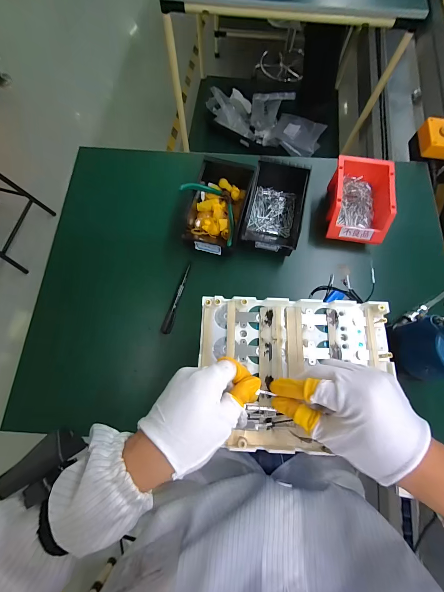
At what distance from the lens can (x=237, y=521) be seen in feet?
0.942

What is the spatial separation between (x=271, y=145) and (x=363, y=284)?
3.902 ft

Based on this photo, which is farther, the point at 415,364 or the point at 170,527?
the point at 415,364

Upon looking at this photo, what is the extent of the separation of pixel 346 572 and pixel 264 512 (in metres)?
0.091

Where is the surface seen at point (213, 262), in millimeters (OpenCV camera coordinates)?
(-17, -68, 537)

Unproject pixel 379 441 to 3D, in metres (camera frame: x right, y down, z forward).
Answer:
(0.129, 0.118, 0.214)

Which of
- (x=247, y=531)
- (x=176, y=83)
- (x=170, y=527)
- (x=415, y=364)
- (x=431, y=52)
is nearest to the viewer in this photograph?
(x=247, y=531)

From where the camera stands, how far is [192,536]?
0.304m

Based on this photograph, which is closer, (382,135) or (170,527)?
(170,527)

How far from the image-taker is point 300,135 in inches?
55.25

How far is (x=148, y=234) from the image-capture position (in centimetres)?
62.1

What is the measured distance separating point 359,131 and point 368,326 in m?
1.331

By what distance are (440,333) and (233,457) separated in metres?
0.347

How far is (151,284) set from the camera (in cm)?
61.4

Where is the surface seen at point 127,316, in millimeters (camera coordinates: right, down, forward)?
(-212, 45, 589)

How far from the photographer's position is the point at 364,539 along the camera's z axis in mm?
285

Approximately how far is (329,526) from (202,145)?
190.9cm

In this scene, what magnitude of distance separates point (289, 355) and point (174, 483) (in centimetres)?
25.7

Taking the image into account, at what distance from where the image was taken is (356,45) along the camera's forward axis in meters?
1.512

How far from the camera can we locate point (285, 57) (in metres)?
1.846

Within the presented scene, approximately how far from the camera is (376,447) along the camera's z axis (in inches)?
8.46

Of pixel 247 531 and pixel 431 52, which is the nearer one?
pixel 247 531

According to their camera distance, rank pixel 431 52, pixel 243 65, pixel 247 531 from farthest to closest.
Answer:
pixel 243 65, pixel 431 52, pixel 247 531
